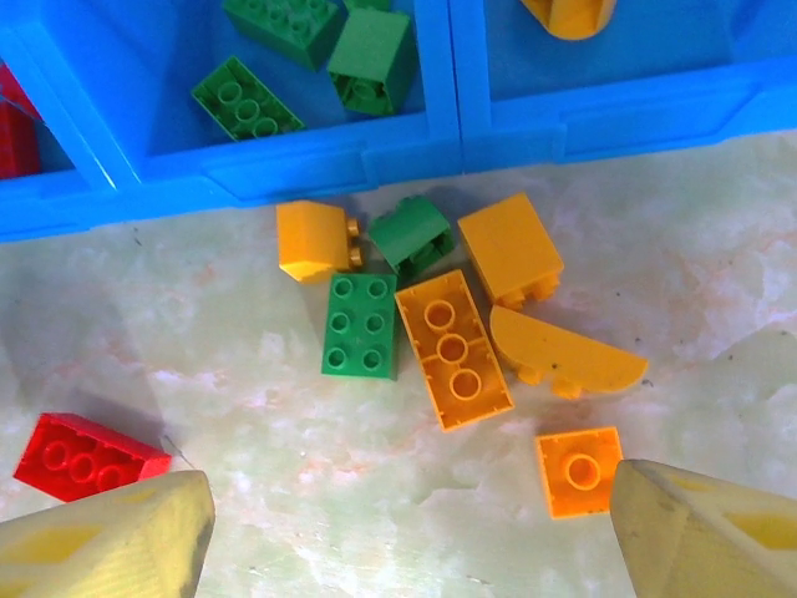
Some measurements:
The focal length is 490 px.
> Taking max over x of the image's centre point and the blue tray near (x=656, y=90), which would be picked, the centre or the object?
the object
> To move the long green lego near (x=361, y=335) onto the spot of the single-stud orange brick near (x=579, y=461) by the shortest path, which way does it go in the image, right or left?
right
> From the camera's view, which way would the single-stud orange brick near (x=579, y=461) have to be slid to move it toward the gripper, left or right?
left
